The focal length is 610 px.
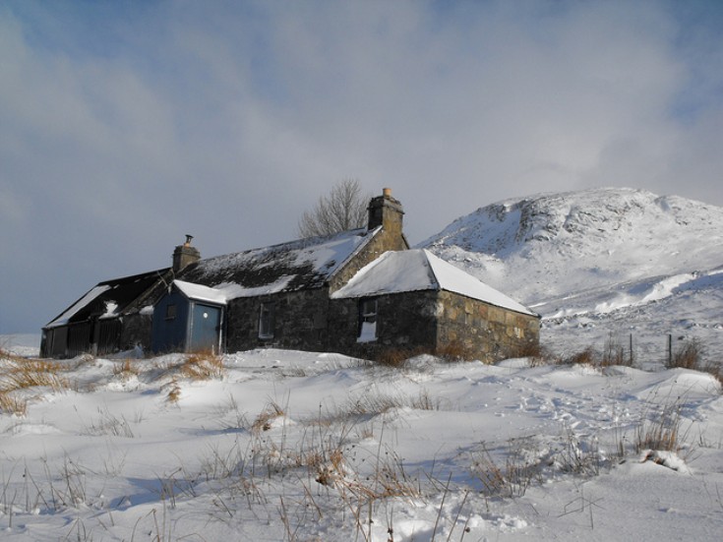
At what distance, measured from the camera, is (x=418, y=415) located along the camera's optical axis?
673 cm

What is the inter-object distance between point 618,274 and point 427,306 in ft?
128

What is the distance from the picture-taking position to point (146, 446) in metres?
6.08

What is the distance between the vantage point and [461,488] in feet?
13.2

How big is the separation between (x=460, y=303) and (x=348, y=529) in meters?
15.8

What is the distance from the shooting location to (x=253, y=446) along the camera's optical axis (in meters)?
5.70

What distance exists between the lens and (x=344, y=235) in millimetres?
23719

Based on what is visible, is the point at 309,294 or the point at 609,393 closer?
the point at 609,393

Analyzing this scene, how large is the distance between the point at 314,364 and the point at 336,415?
22.1ft

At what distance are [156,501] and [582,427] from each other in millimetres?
4130

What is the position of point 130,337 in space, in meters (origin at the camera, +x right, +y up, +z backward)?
(-9.38, -2.71, -24.72)

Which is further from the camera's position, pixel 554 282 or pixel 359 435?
pixel 554 282

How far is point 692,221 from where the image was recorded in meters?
66.8

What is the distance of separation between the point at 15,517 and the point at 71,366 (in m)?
10.2

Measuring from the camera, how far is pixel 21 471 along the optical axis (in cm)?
543

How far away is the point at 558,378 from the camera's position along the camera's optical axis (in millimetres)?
9766

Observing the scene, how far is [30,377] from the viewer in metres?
9.61

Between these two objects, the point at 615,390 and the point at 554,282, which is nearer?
the point at 615,390

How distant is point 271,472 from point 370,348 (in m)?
14.2

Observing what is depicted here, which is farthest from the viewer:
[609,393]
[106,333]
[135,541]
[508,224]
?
[508,224]

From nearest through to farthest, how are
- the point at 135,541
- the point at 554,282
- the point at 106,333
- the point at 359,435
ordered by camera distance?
the point at 135,541, the point at 359,435, the point at 106,333, the point at 554,282

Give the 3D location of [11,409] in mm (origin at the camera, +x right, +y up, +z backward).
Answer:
(-4519, -1790, -7863)

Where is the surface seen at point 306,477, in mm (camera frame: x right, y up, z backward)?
(-390, -1463, -4316)
